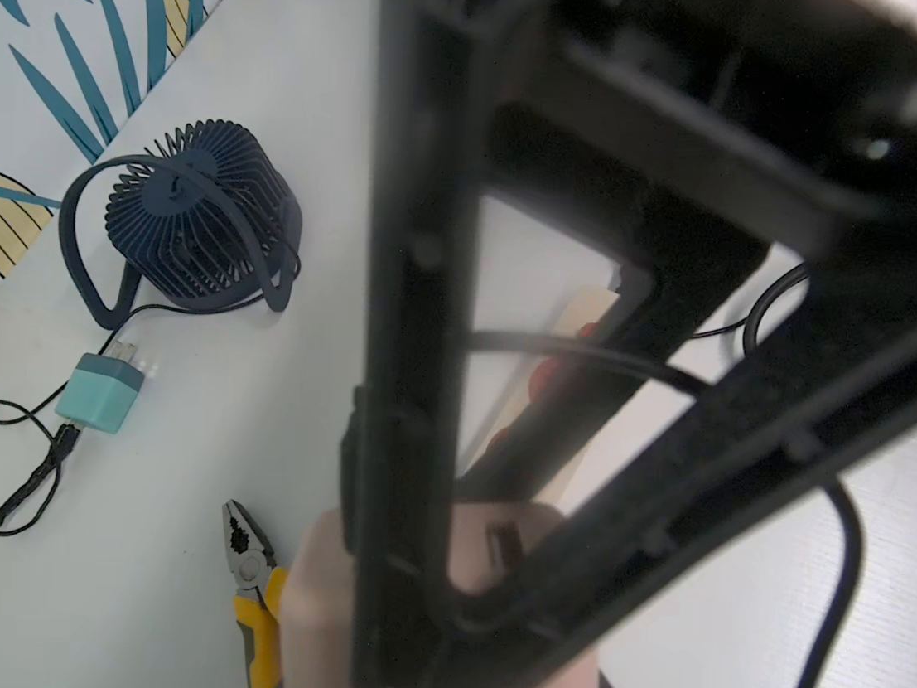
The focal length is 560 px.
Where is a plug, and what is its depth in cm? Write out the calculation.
Position in the image: (106, 381)
Edges: (83, 425), (125, 343)
Size in pixels = sqrt((125 - 83)**2 + (425 - 343)**2) = 92 px
Physical size ~ 6.9 cm
Distance from the camera = focal length * physical size / size in pixels = 560 * 6.9 / 92 = 42.0 cm
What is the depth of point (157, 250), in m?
0.388
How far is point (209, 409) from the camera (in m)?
0.394
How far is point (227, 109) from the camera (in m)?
0.547
